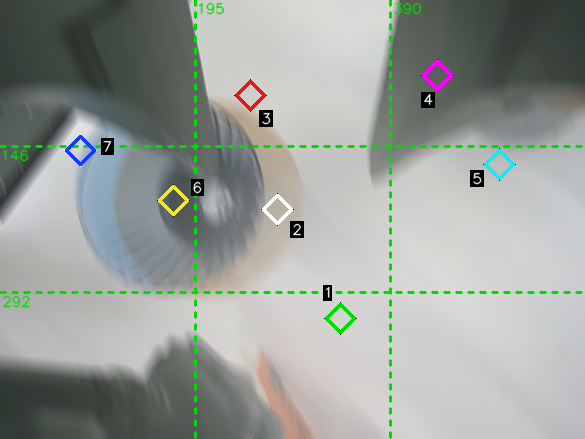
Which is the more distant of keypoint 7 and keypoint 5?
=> Looking at keypoint 7 and keypoint 5, the one further back is keypoint 7.
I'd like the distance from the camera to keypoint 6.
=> The z-distance from the camera to keypoint 6 is 8.7 inches.
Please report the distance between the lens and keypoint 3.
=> The distance from the camera to keypoint 3 is 14.2 inches.
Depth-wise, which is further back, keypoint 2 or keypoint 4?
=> When keypoint 2 and keypoint 4 are compared by camera distance, the farther is keypoint 2.
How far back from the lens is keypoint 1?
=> From the lens, keypoint 1 is about 13.8 inches away.
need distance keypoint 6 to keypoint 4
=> As the crow flies, keypoint 6 to keypoint 4 is 6.9 inches.
